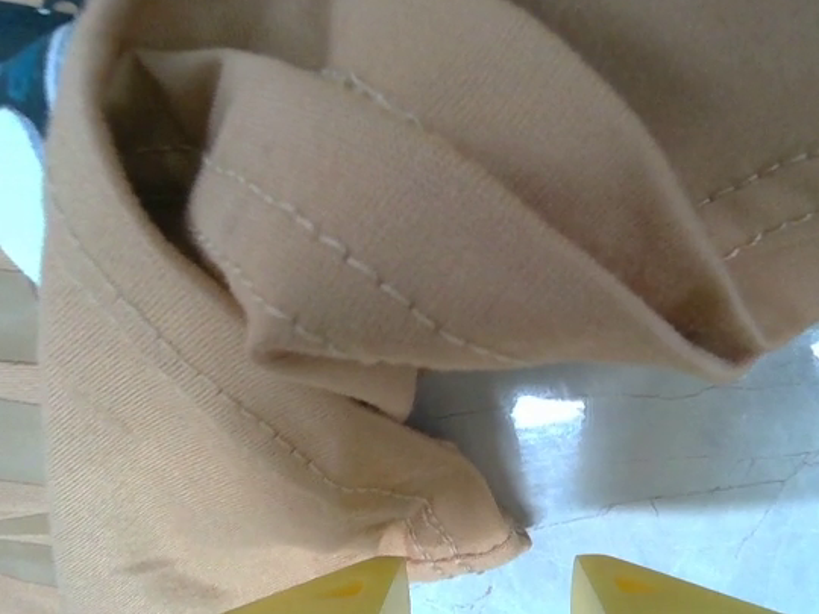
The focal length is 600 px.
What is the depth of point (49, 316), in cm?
8.1
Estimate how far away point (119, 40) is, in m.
0.067
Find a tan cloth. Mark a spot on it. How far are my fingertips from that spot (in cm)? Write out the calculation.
Where the fingertips would meet: pixel (487, 585), depth: about 9.3 cm
Tan cloth: pixel (319, 199), depth: about 6.2 cm
Ahead = object depth - fingertip depth = 6.2 - 9.3 = -3.1 cm
Right of the fingertips: about -1.8 cm
Down from the fingertips: about -5.2 cm
Total distance = sqrt(ahead^2 + right^2 + down^2) = sqrt((-3.1)^2 + (-1.8)^2 + (-5.2)^2) = 6.3 cm
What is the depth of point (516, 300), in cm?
6.7
